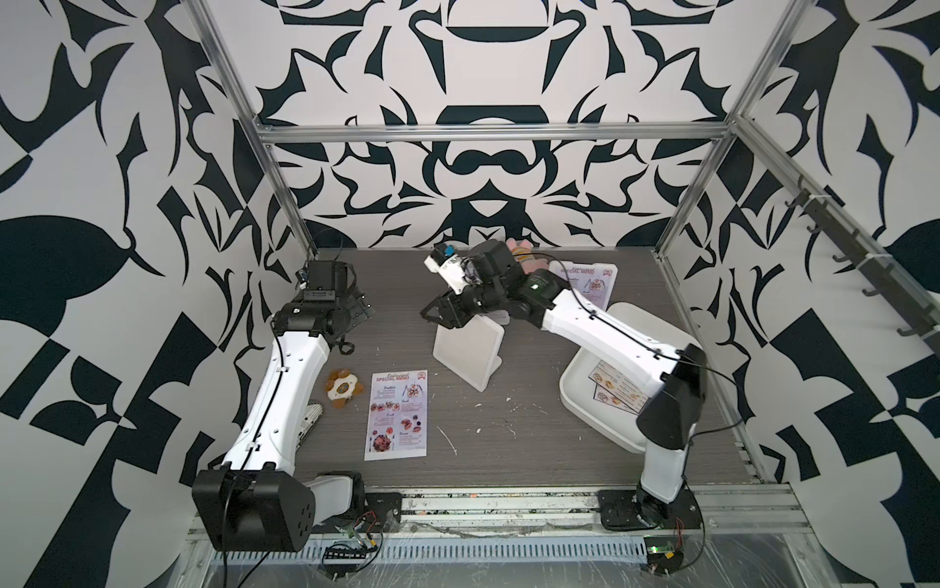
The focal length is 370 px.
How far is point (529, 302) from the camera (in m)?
0.55
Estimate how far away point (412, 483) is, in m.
0.79
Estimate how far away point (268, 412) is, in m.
0.44
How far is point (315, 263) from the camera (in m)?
0.59
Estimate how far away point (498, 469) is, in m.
0.81
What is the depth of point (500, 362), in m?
0.96
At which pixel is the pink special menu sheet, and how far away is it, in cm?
(396, 427), 86.8 cm
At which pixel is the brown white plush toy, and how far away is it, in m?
(342, 385), 0.898 m
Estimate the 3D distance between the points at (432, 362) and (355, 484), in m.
0.36
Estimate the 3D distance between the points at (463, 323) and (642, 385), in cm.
30.5
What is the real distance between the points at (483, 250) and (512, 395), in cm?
47.4
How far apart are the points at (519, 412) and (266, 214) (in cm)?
86.6
